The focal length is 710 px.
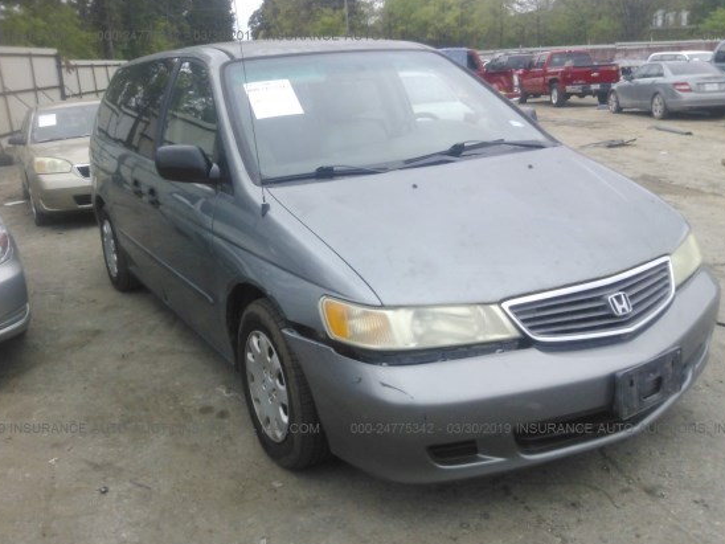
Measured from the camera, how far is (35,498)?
293 cm

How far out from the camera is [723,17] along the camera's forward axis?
44.9 metres

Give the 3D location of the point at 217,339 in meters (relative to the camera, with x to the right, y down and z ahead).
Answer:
(-0.72, 0.34, 3.53)

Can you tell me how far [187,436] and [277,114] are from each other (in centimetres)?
159

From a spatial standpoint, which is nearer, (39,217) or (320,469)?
(320,469)

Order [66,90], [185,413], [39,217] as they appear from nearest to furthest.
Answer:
[185,413] < [39,217] < [66,90]

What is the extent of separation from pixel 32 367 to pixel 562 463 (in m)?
3.09

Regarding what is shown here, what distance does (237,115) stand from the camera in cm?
336

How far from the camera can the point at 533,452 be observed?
2.51m

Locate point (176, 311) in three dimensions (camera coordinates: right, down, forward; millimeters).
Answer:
(-1089, 232, 4147)

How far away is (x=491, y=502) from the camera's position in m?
2.75

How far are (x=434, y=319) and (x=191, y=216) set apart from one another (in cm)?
166

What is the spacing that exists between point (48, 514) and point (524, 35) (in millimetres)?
60307

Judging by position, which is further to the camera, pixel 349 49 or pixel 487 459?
pixel 349 49

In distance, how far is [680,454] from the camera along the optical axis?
3.00m

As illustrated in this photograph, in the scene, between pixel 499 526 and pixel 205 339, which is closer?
pixel 499 526

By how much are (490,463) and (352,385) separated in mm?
551

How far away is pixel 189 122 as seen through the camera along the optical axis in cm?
374

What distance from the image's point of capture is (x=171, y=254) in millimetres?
3936

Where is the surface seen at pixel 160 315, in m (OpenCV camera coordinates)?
(-1.42, 0.31, 4.99)

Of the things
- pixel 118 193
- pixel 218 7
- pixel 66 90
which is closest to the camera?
pixel 118 193

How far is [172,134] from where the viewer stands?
3.94 m

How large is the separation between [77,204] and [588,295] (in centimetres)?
674
